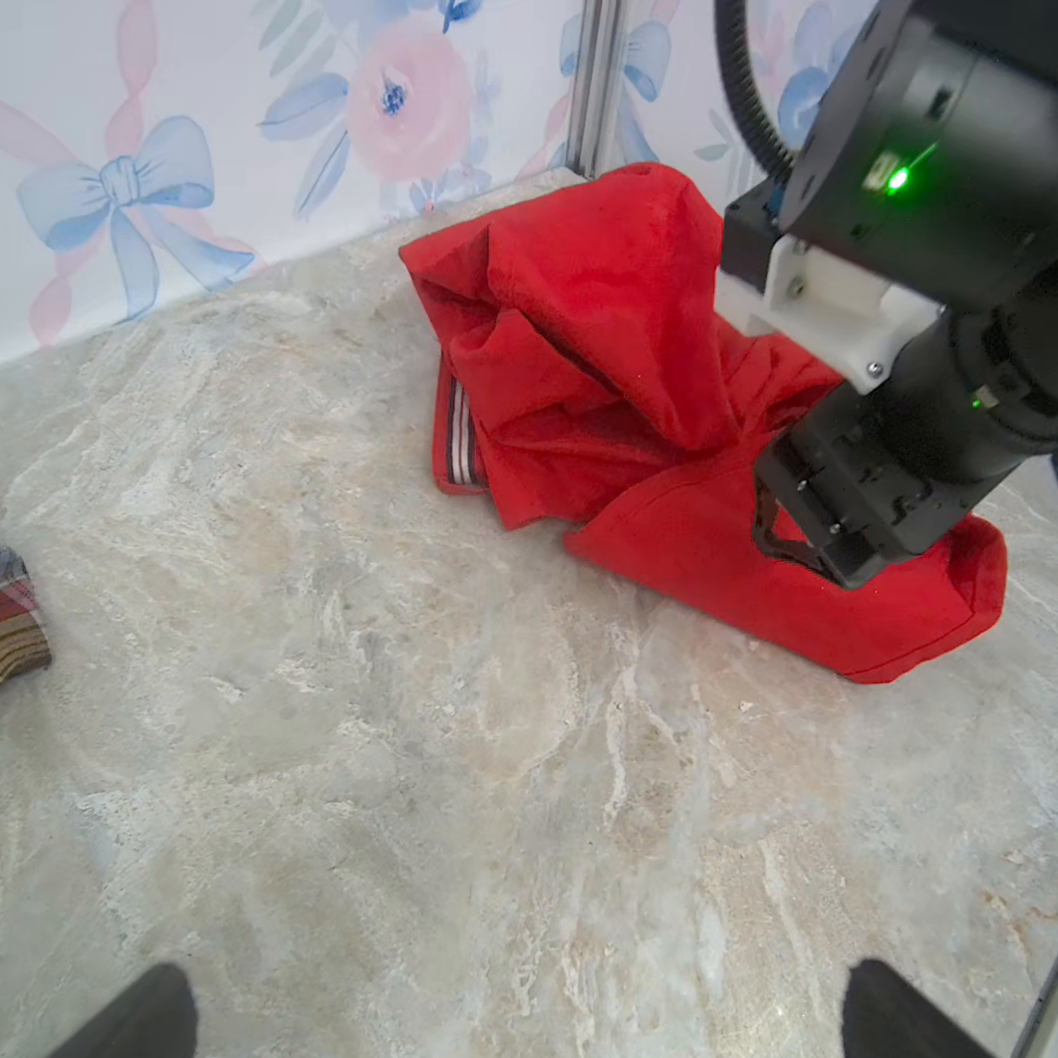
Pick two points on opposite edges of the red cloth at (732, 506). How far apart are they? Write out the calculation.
Physical size ≈ 36.8 cm
Opposite edges: (478, 218), (887, 681)
Size in pixels = √((887 - 478)² + (681 - 218)²) = 618 px
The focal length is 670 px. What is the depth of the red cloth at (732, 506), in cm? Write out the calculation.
Depth = focal length · physical size / size in pixels = 670 · 36.8 / 618 = 39.9 cm
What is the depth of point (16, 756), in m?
0.34
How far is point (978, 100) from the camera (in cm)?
15.1
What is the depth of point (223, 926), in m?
0.30
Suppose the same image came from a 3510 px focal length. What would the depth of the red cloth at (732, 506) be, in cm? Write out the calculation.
Depth = focal length · physical size / size in pixels = 3510 · 36.8 / 618 = 209.0 cm
